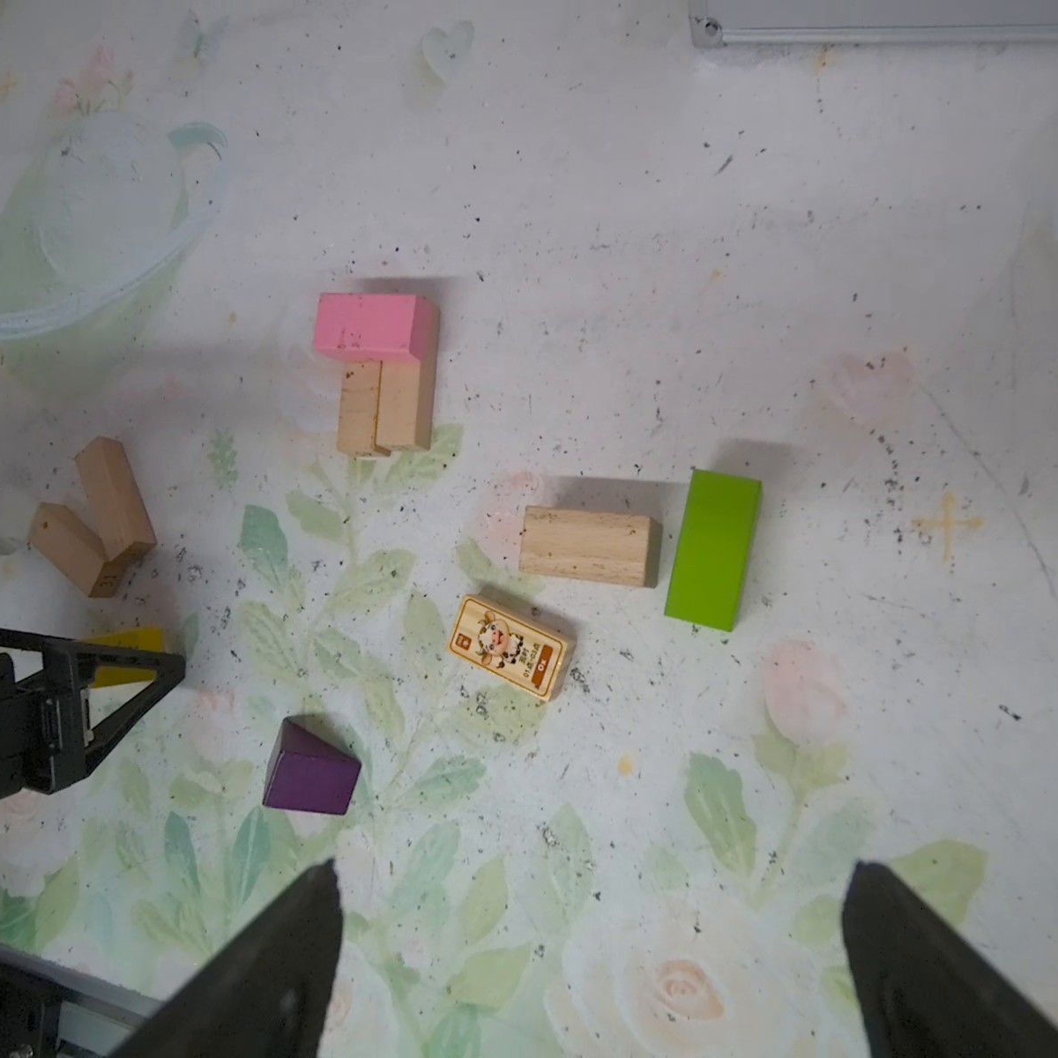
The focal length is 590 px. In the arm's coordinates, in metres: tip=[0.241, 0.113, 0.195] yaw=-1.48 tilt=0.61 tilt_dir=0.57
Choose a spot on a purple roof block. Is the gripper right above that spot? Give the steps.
Purple roof block: pixel (313, 773)
Spot straight below the gripper: (713, 706)
Error right in the picture: about -0.205 m
Error up in the picture: about -0.038 m
Picture right, in the arm's axes = (cos(yaw), sin(yaw)) = (cos(-1.48), sin(-1.48)) = (0.091, -0.996)
Picture up, in the arm's axes = (-sin(yaw), cos(yaw)) = (0.996, 0.091)
Move = error right * picture right + error up * picture up = -0.205 * (0.091, -0.996) + (-0.038) * (0.996, 0.091) = (-0.057, 0.201) m
Goal = tip + move = (0.241, 0.113) + (-0.057, 0.201) = (0.184, 0.314) m
Length of the move = sqrt((-0.057)^2 + 0.201^2) = 0.209 m
Lined up (within 0.02 m)? 0.209 >= 0.02, so no
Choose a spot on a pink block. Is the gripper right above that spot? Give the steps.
Pink block: pixel (366, 324)
Spot straight below the gripper: (713, 706)
Error right in the picture: about -0.169 m
Error up in the picture: about 0.180 m
Picture right, in the arm's axes = (cos(yaw), sin(yaw)) = (cos(-1.48), sin(-1.48)) = (0.091, -0.996)
Picture up, in the arm's axes = (-sin(yaw), cos(yaw)) = (0.996, 0.091)
Move = error right * picture right + error up * picture up = -0.169 * (0.091, -0.996) + 0.180 * (0.996, 0.091) = (0.164, 0.185) m
Goal = tip + move = (0.241, 0.113) + (0.164, 0.185) = (0.405, 0.298) m
Length of the move = sqrt(0.164^2 + 0.185^2) = 0.247 m
Lined up (within 0.02 m)? 0.247 >= 0.02, so no
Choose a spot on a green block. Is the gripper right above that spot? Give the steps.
Green block: pixel (712, 553)
Spot straight below the gripper: (713, 706)
Error right in the picture: about 0.004 m
Error up in the picture: about 0.064 m
Picture right, in the arm's axes = (cos(yaw), sin(yaw)) = (cos(-1.48), sin(-1.48)) = (0.091, -0.996)
Picture up, in the arm's axes = (-sin(yaw), cos(yaw)) = (0.996, 0.091)
Move = error right * picture right + error up * picture up = 0.004 * (0.091, -0.996) + 0.064 * (0.996, 0.091) = (0.064, 0.002) m
Goal = tip + move = (0.241, 0.113) + (0.064, 0.002) = (0.305, 0.115) m
Length of the move = sqrt(0.064^2 + 0.002^2) = 0.064 m
Lined up (within 0.02 m)? 0.064 >= 0.02, so no
